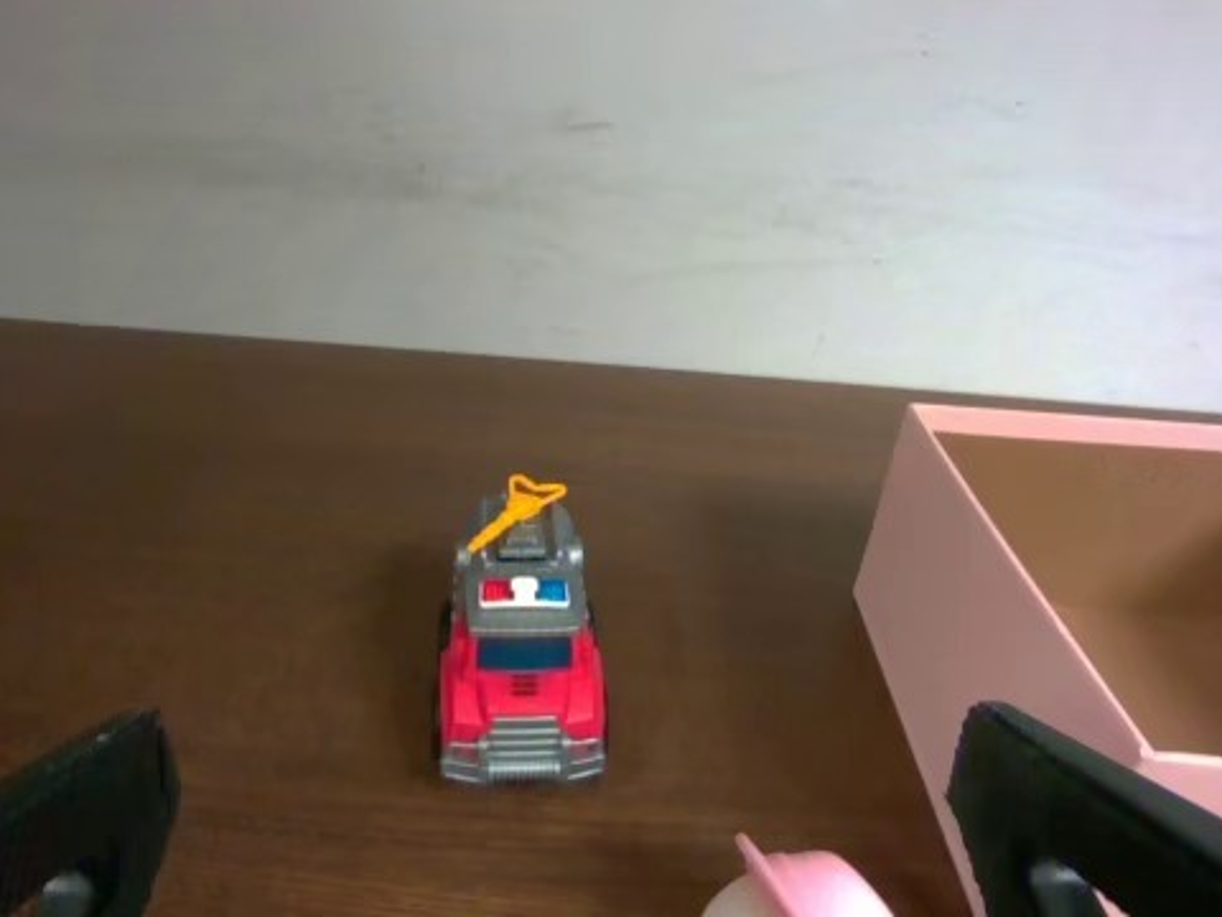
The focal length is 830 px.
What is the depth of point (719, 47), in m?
0.526
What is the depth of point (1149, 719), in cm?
33.7
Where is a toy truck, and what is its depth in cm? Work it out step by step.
Pixel: (520, 729)
Edges: (521, 477), (521, 780)
Size in the image = 780 - 477 = 303 px
Physical size ≈ 10.8 cm
Depth = focal length · physical size / size in the image = 830 · 10.8 / 303 = 29.6 cm
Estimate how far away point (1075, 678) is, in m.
0.230
